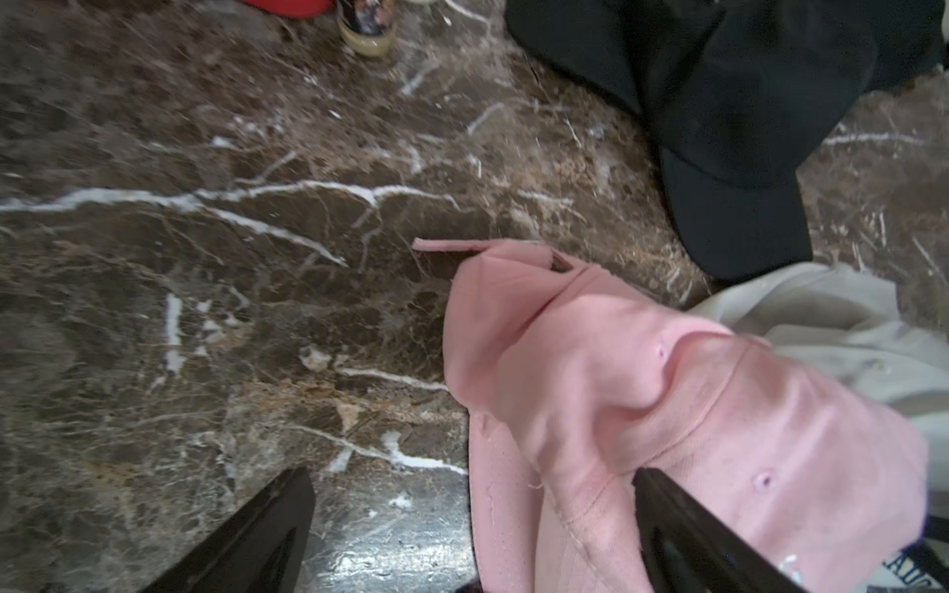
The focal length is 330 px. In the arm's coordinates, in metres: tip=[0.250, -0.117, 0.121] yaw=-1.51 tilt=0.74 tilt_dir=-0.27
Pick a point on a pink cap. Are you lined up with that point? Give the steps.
Pink cap: pixel (739, 437)
Going straight down, the gripper lands at: (418, 425)
Error right in the picture: about 0.104 m
Error up in the picture: about 0.006 m, after correcting for the viewing angle (in raw pixels, the point is below the landing spot)
Picture right, in the arm's axes = (cos(yaw), sin(yaw)) = (cos(-1.51), sin(-1.51)) = (0.061, -0.998)
Picture up, in the arm's axes = (-sin(yaw), cos(yaw)) = (0.998, 0.061)
Move = error right * picture right + error up * picture up = 0.104 * (0.061, -0.998) + 0.006 * (0.998, 0.061) = (0.012, -0.103) m
Target = tip + move = (0.250, -0.117) + (0.012, -0.103) = (0.262, -0.220) m
Distance to move = sqrt(0.012^2 + (-0.103)^2) = 0.104 m
Lined up (within 0.02 m)? 0.104 >= 0.02, so no
